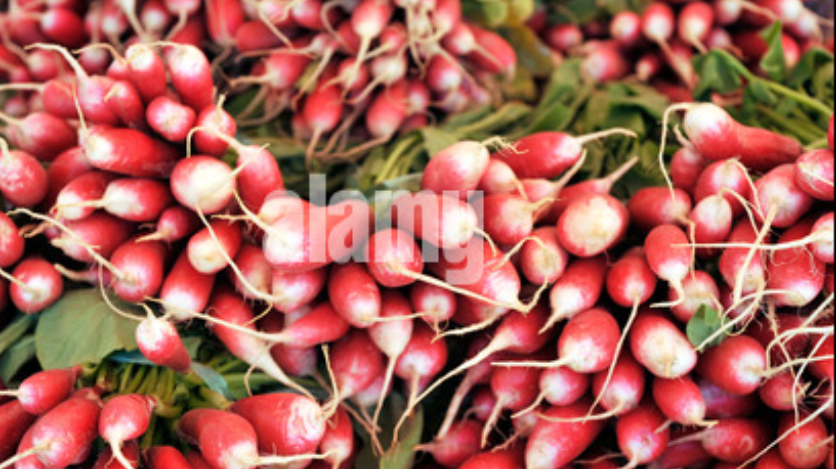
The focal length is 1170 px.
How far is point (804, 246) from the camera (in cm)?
50.6
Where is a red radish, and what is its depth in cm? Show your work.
Location: (550, 152)
Edges: (503, 160), (634, 134)
Span in the image = sqrt((634 - 503)^2 + (160 - 134)^2) = 134 px
True span ≈ 6.5 cm
Depth = focal length * true span / span in the image = 1170 * 6.5 / 134 = 56.8 cm
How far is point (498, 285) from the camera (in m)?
0.52
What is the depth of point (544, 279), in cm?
53.5
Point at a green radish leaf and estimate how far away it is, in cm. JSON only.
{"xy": [394, 457], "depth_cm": 55.2}
